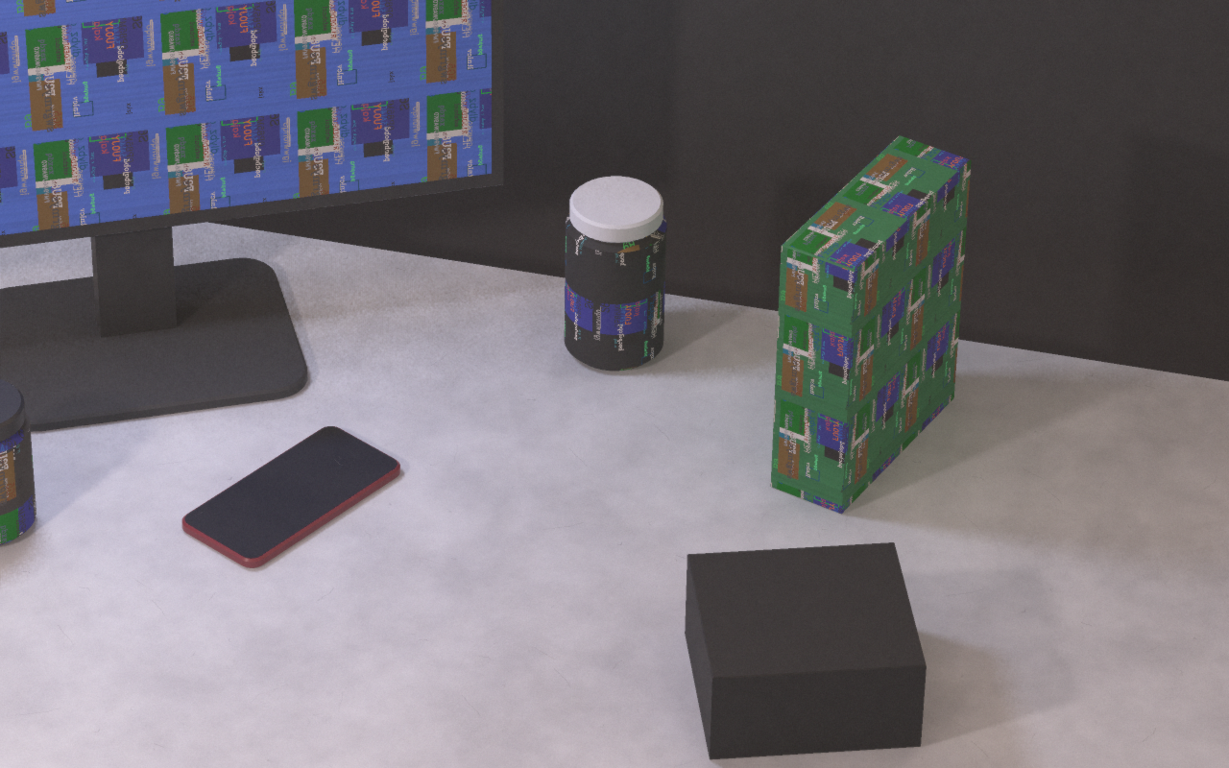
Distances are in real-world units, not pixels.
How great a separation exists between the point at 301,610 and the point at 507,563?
0.482ft

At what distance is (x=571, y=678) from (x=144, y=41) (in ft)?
1.763

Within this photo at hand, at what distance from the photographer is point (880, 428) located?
322.9 centimetres

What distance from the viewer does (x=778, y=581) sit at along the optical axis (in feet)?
10.002

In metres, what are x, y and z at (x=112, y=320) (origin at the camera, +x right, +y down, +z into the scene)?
(-0.359, -0.046, 3.351)

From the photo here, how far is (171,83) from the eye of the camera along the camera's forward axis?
3.235 m

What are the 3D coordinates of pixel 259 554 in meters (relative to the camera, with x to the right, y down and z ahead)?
(-0.240, 0.115, 3.161)

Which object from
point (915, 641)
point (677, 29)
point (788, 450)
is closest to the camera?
point (915, 641)

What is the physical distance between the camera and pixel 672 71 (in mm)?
3483

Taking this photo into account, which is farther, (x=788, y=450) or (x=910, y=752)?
(x=788, y=450)

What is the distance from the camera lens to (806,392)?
317.8 cm

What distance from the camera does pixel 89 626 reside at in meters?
3.109

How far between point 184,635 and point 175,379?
0.901ft

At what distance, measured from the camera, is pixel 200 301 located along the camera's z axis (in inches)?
133.67

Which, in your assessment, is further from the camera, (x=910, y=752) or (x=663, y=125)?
(x=663, y=125)

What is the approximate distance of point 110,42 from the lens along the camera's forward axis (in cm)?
320.4

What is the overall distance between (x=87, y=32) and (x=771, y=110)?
0.557 m

